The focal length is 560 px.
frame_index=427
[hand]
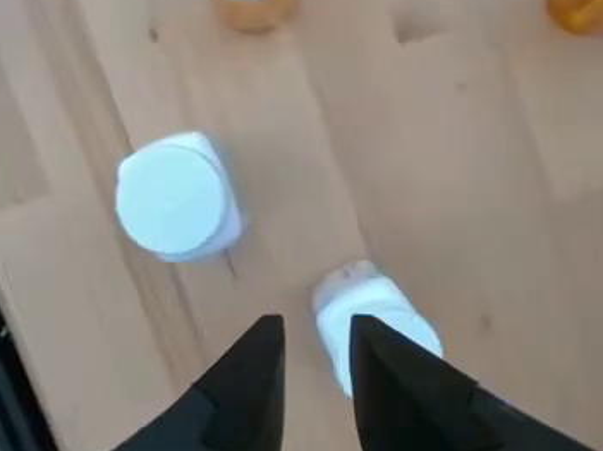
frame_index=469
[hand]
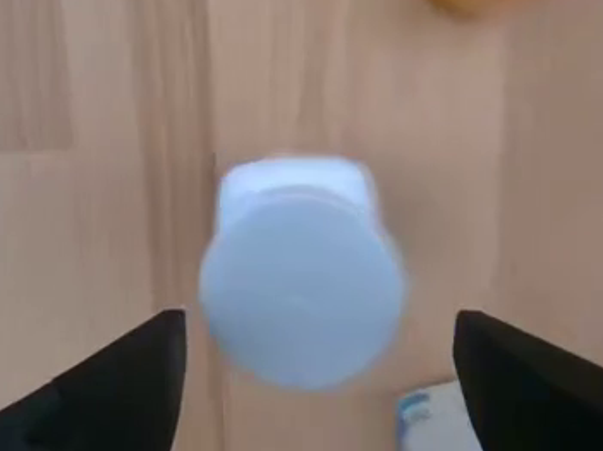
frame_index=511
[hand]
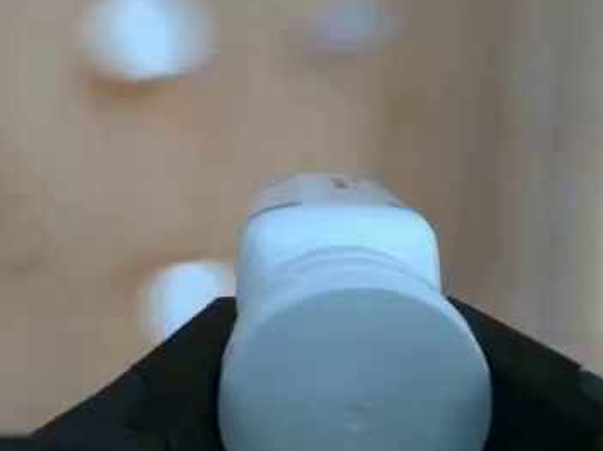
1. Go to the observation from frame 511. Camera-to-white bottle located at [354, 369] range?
About 7.5 cm.
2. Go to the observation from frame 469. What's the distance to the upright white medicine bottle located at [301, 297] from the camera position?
The camera is 10.5 cm from the upright white medicine bottle located at [301, 297].
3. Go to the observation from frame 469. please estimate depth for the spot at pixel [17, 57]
I'd estimate 17.6 cm.
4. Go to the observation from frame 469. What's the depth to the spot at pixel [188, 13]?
Around 17.6 cm.
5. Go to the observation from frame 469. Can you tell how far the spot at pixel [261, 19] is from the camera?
I'd estimate 17.7 cm.
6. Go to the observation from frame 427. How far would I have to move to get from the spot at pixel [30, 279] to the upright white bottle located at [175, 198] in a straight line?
Just about 13.2 cm.
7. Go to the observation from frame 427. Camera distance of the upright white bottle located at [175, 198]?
19.5 cm or so.
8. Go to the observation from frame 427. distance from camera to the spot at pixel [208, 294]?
28.2 cm, roughly.
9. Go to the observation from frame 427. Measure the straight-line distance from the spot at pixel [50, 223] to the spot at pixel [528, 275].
Estimated: 24.1 cm.
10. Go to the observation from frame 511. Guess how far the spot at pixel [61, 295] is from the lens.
About 32.7 cm from the camera.
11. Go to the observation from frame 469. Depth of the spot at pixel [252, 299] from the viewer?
Estimated at 10.5 cm.
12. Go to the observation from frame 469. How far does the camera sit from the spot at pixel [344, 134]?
18.3 cm, roughly.
